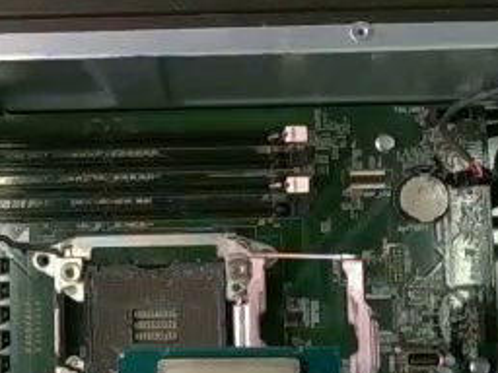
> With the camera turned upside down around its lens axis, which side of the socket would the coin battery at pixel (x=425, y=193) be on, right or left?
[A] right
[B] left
[B] left
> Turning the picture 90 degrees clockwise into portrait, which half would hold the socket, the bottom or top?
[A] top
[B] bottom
[A] top
